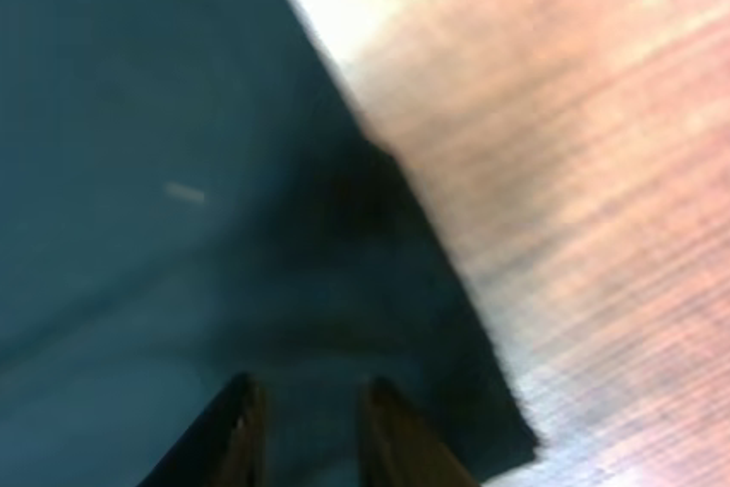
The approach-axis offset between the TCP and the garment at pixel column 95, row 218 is 6.3 cm.
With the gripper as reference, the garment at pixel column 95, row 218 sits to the left.
